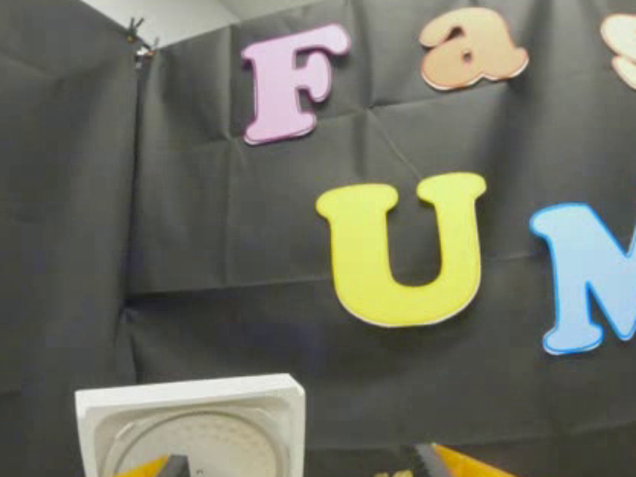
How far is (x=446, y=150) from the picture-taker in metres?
1.020

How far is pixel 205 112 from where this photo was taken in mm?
1308

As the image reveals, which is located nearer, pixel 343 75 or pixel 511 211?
pixel 511 211

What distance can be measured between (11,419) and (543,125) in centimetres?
133.3

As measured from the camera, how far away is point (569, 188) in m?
0.895

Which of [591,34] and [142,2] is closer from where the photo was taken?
[591,34]

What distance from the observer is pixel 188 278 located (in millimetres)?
1167

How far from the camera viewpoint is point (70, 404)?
950 millimetres

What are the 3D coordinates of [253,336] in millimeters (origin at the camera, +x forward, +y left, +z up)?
(1067, 143, -250)

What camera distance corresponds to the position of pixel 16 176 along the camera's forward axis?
948mm

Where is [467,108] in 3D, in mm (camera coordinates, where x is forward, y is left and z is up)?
(1022, -338, 329)

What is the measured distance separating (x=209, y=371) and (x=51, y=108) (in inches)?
33.54

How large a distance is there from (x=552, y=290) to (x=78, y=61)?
1368 millimetres

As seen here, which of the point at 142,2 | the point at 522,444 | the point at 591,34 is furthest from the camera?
the point at 142,2

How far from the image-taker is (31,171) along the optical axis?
39.19 inches

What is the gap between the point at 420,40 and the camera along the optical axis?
1113 mm

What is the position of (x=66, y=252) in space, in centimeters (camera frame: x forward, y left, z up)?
(105.3, 60.1, -3.7)

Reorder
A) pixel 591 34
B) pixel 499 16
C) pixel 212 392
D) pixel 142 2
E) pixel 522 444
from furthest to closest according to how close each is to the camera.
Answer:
pixel 142 2, pixel 499 16, pixel 591 34, pixel 522 444, pixel 212 392

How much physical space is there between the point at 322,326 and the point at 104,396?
0.619 metres

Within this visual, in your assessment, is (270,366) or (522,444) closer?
(522,444)

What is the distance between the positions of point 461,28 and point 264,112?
568 mm

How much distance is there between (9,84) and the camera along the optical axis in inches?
37.28

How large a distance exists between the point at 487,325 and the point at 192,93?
42.26 inches
